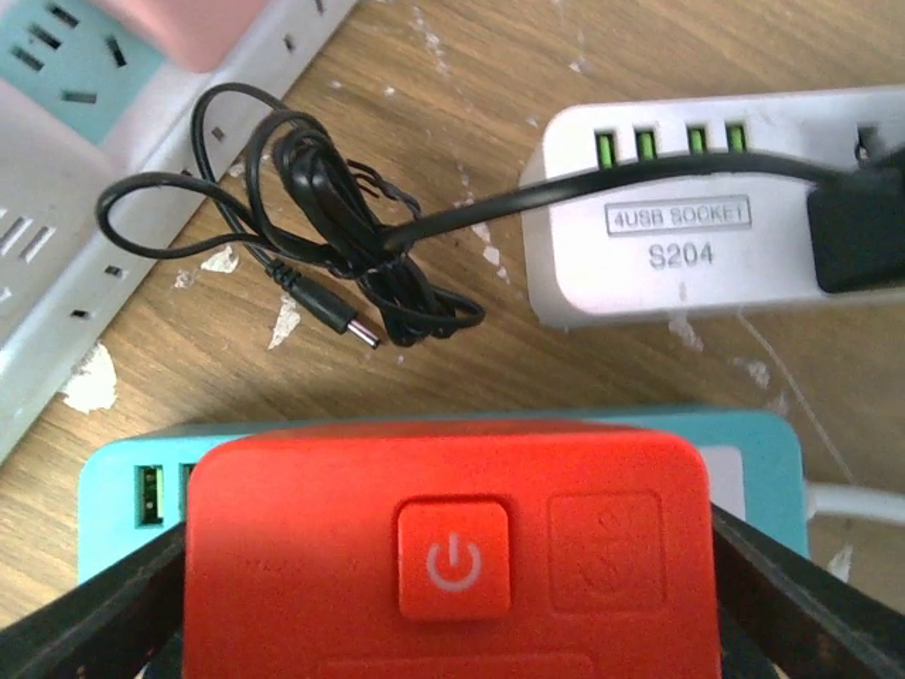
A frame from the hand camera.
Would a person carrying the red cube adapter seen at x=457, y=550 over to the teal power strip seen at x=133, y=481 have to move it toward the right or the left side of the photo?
left
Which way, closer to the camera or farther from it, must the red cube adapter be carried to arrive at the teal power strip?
farther
